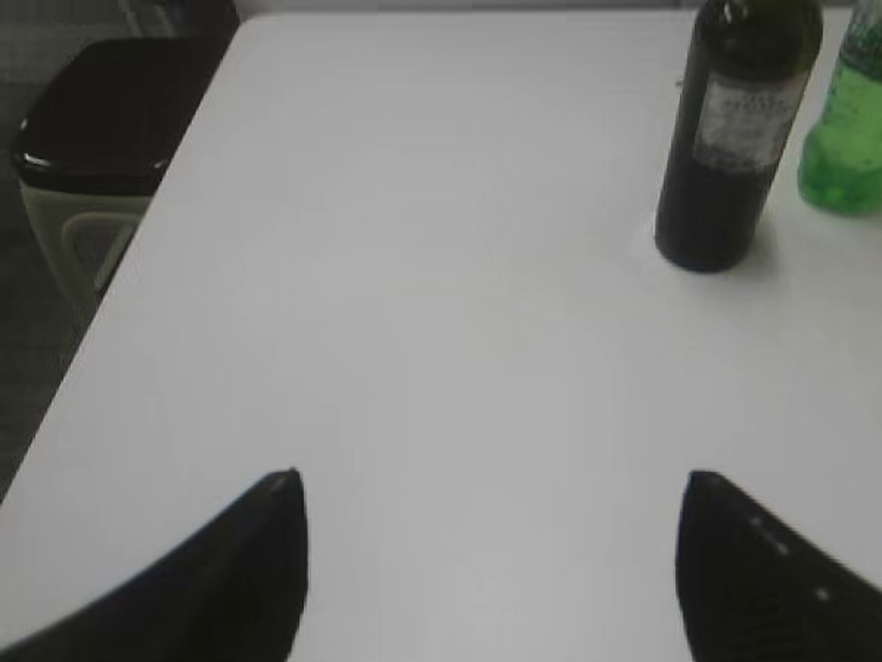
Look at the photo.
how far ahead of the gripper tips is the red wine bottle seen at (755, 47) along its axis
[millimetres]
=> ~263mm
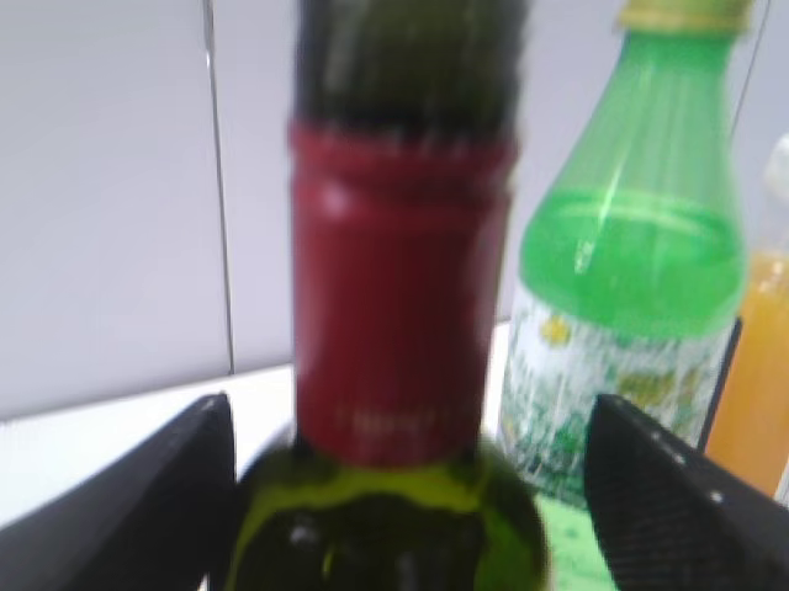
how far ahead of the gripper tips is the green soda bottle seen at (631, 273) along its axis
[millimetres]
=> ~47mm
